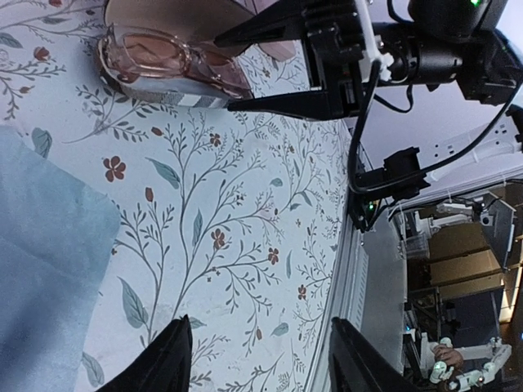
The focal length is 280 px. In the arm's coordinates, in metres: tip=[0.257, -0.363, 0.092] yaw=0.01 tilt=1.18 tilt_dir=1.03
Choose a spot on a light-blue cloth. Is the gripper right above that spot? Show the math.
Light-blue cloth: pixel (59, 226)
Going straight down, the gripper lands at: (140, 320)
Error right in the picture ≈ -0.058 m
Error up in the picture ≈ 0.042 m
Picture right, in the arm's axes = (cos(yaw), sin(yaw)) = (cos(0.01), sin(0.01)) = (1.000, 0.010)
Picture up, in the arm's axes = (-sin(yaw), cos(yaw)) = (-0.010, 1.000)
Move = error right · picture right + error up · picture up = -0.058 · (1.000, 0.010) + 0.042 · (-0.010, 1.000) = (-0.058, 0.041) m
Target = tip + move = (0.257, -0.363) + (-0.058, 0.041) = (0.199, -0.322) m
Length of the move = √((-0.058)² + 0.041²) = 0.071 m
Lined up (within 0.02 m)? 0.071 ≥ 0.02, so no
